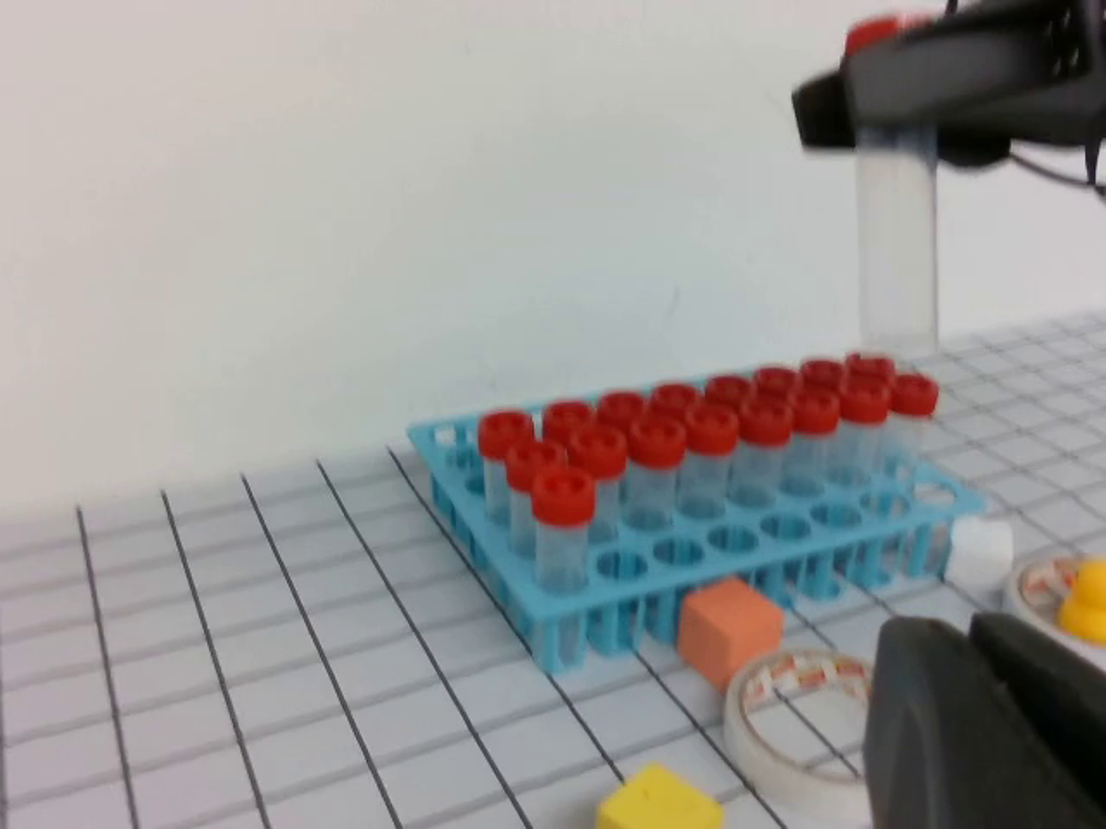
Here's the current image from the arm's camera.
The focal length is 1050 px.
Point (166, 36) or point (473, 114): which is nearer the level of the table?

point (473, 114)

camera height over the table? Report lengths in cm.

34.2

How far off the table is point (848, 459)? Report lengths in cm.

6.6

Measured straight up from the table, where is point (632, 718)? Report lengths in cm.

0.0

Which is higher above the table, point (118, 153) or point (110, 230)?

point (118, 153)

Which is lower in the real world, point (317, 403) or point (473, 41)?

point (317, 403)

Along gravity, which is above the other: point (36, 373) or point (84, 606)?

point (36, 373)

